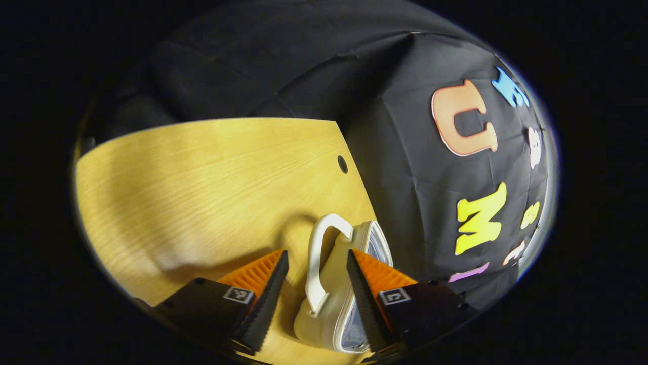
how far away is point (421, 247) from the camera in this shot

approximately 54.5 centimeters

Say the depth of point (280, 67).

approximately 31.4 centimeters

From where this photo was taken, how far away is point (254, 122)?

approximately 16.9 centimeters

please estimate depth for point (440, 155)

approximately 40.3 centimeters

distance camera point (418, 114)

approximately 37.6 centimeters

Find the depth of point (454, 193).

approximately 42.7 centimeters

How far is point (426, 142) from where the picture was taken?

approximately 40.5 centimeters

